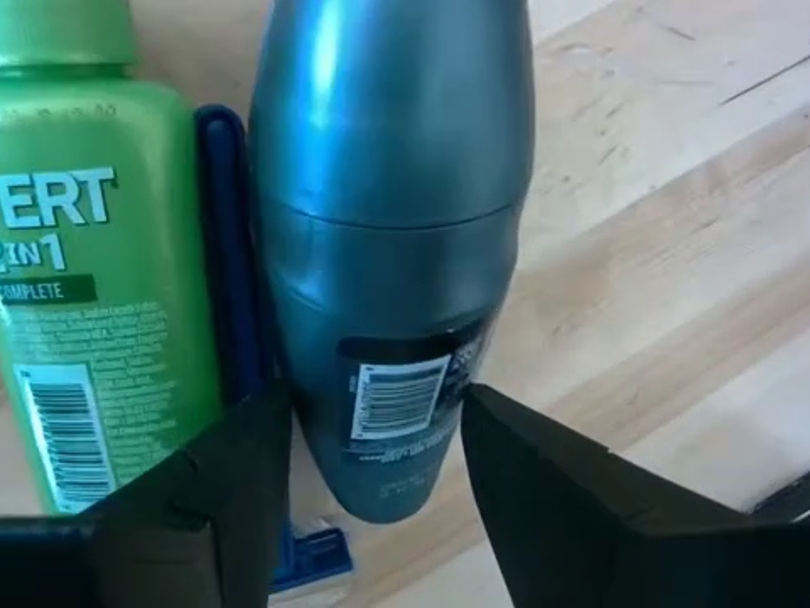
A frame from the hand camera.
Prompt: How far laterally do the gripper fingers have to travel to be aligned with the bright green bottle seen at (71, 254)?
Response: left 4.8cm

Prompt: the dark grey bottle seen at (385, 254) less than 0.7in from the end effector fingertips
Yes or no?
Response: no

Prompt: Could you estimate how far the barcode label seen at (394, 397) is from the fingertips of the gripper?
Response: 1.3cm

